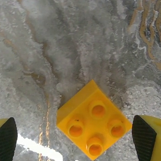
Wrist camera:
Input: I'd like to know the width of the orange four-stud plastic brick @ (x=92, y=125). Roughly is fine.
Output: 0.04 m
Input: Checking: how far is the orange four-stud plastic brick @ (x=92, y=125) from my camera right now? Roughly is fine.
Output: 0.10 m
